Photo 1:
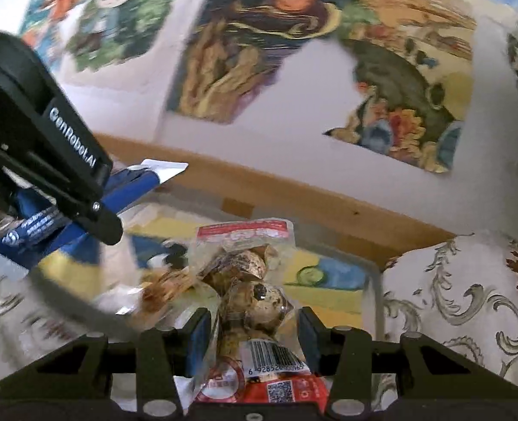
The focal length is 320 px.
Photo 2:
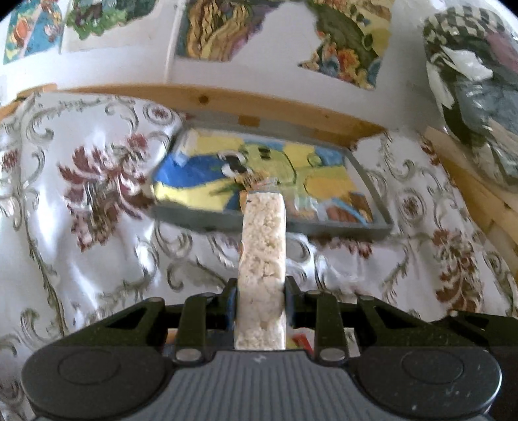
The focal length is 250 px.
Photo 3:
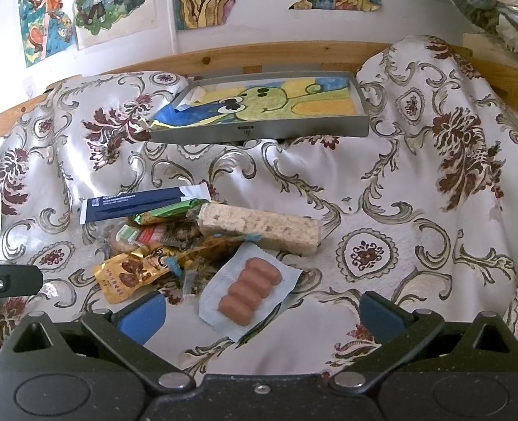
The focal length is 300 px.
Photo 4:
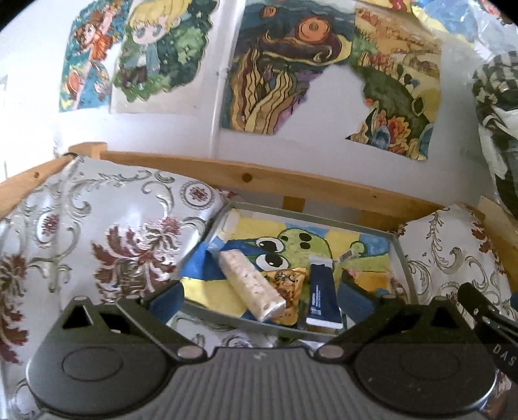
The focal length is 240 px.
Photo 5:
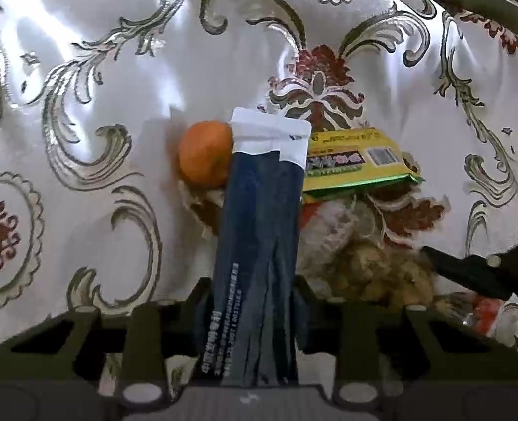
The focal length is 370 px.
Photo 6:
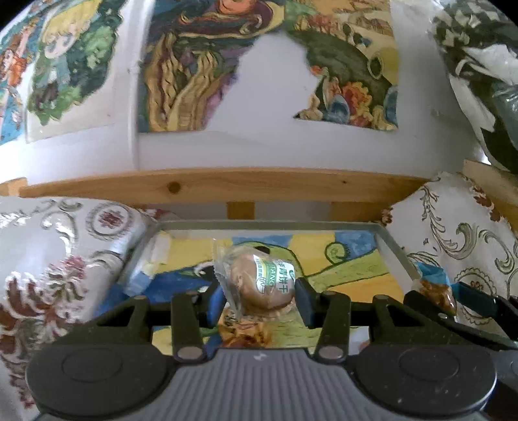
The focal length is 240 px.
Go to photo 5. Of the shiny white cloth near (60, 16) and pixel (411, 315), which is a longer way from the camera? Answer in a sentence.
The shiny white cloth near (60, 16) is farther.
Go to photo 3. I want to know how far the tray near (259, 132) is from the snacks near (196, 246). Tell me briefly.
Roughly 20.5 centimetres in a straight line.
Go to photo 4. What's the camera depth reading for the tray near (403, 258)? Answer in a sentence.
That's 39.4 centimetres.
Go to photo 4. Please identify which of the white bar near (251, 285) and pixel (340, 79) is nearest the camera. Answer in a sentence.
I'd say the white bar near (251, 285).
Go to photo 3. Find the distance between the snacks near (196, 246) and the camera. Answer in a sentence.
The depth is 32.8 centimetres.
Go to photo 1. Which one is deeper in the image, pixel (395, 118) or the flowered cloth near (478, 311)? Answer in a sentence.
That would be pixel (395, 118).
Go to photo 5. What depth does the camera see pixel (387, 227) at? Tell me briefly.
Somewhere near 22.3 centimetres.
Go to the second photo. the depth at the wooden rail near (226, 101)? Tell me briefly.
Estimated at 48.7 centimetres.
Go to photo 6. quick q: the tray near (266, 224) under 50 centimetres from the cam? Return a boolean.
True
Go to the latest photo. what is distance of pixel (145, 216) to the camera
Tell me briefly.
Depth: 33.9 centimetres.
